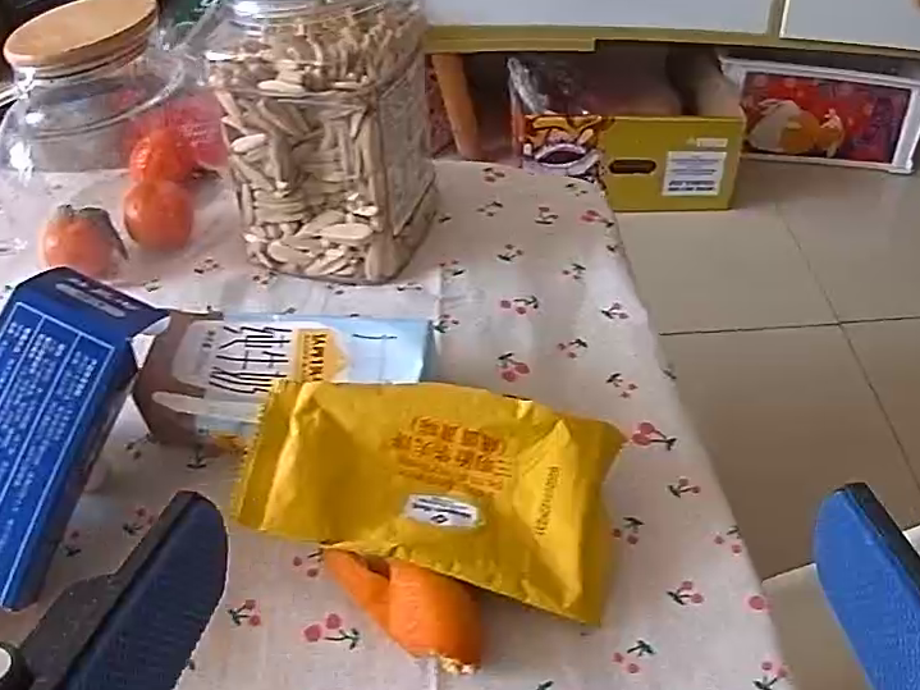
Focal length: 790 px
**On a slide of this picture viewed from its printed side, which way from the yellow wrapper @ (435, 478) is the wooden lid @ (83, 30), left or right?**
Left

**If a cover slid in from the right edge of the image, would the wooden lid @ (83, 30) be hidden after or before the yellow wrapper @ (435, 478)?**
After

